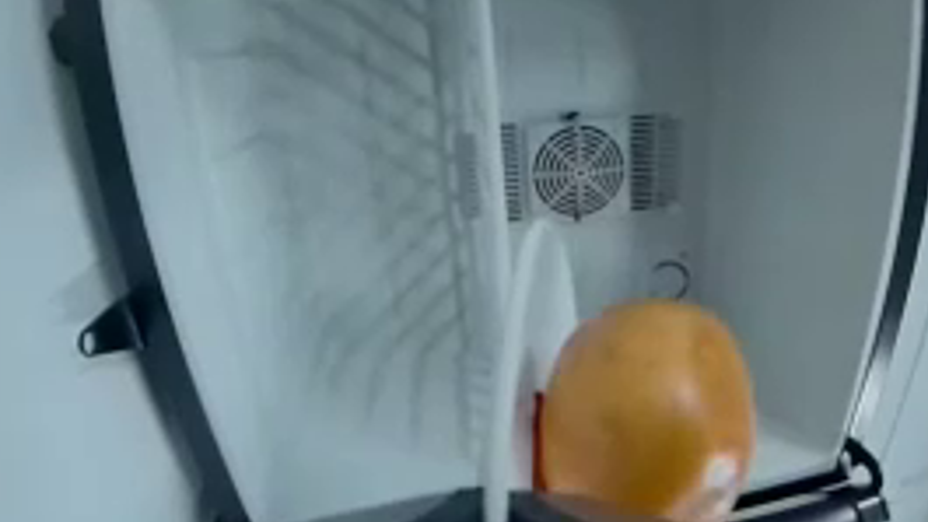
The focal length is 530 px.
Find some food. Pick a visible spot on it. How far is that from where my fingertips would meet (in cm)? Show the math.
Where the fingertips would meet: pixel (537, 480), depth ≈ 11.0 cm
Food: pixel (639, 408), depth ≈ 13.4 cm
Forward = object depth − fingertip depth = 13.4 − 11.0 = 2.4 cm
Right of the fingertips ≈ 2.8 cm
Down from the fingertips ≈ -0.8 cm
Total distance = √(forward² + right² + down²) = √(2.4² + 2.8² + (-0.8)²) = 3.8 cm
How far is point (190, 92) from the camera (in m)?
0.265
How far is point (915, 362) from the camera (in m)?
1.198
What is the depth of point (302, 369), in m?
0.436
